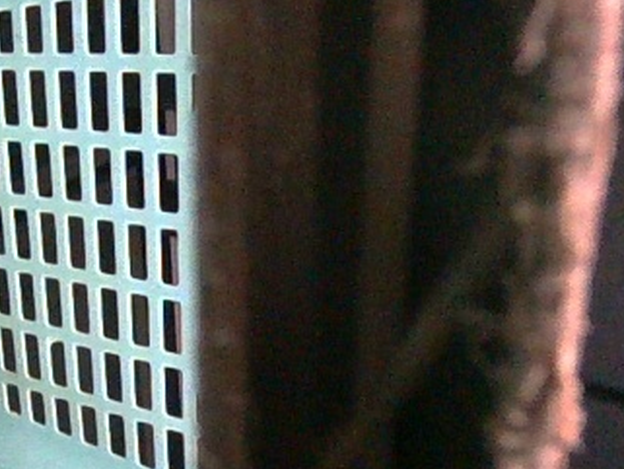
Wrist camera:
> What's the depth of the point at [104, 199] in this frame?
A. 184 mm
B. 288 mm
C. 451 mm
B
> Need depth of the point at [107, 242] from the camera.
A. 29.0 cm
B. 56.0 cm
A
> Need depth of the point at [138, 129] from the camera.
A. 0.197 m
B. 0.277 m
B
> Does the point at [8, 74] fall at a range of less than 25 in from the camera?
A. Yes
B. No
A
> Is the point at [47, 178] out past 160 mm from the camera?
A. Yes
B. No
A
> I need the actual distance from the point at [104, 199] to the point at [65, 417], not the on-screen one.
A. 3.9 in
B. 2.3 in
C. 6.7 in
A
